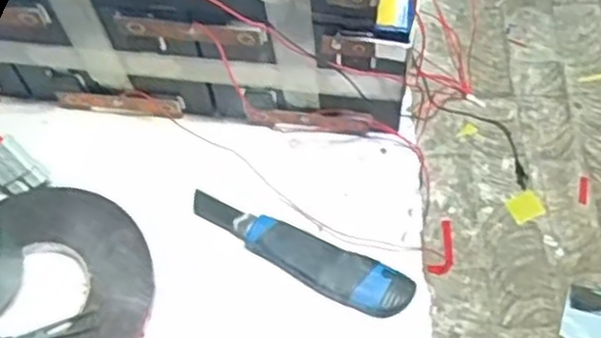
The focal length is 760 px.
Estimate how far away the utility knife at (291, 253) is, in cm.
60.6
